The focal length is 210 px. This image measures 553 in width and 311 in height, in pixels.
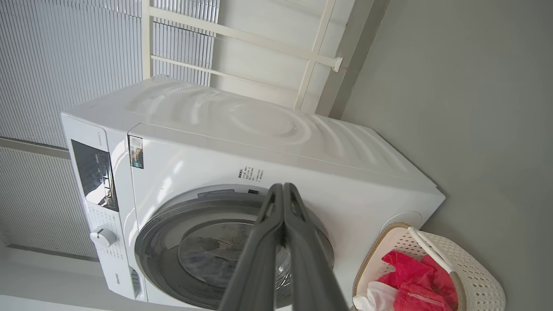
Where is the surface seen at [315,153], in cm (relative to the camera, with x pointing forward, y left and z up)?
(47.9, -9.3, 0.5)

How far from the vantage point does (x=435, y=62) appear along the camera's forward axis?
1.858 feet

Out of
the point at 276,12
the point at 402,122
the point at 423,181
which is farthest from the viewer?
the point at 276,12

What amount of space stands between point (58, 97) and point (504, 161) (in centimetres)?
186.3

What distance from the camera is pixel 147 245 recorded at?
1.438ft

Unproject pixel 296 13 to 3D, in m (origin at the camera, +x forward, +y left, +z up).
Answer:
(1.006, -0.108, 0.688)

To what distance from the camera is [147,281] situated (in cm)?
55.6

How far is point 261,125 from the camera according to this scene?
0.54 metres

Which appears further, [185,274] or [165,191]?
[185,274]

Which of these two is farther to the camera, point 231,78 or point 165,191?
point 231,78

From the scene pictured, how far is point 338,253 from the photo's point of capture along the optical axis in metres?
0.53

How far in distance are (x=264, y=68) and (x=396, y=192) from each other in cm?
91.1

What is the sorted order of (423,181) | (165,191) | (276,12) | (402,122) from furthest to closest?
(276,12) > (402,122) > (423,181) > (165,191)

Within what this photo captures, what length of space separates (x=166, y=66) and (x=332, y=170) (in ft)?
3.49

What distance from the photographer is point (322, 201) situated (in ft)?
1.46

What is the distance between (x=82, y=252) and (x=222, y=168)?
2.17m

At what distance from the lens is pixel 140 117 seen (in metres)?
0.42

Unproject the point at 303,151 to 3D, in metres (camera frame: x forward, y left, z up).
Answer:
(0.470, -0.064, 0.008)

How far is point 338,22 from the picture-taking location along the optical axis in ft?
3.44

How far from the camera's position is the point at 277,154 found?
42.7 cm

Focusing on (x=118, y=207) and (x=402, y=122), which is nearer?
(x=118, y=207)

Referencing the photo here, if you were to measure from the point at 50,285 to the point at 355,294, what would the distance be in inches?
92.19

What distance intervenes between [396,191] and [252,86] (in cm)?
92.5
